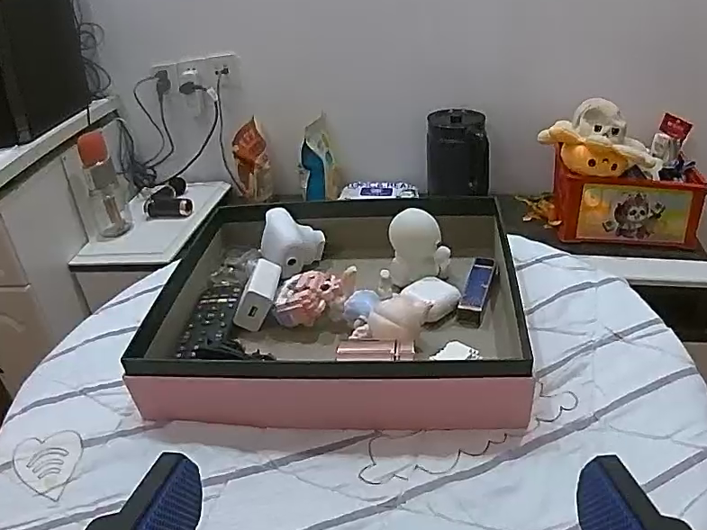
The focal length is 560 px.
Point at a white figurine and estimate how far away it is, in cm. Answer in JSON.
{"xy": [294, 246], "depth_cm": 49.3}
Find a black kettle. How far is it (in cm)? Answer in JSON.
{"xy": [458, 152], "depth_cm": 114.6}
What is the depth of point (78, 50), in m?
1.14
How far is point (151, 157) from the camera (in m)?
1.39
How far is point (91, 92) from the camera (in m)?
1.28
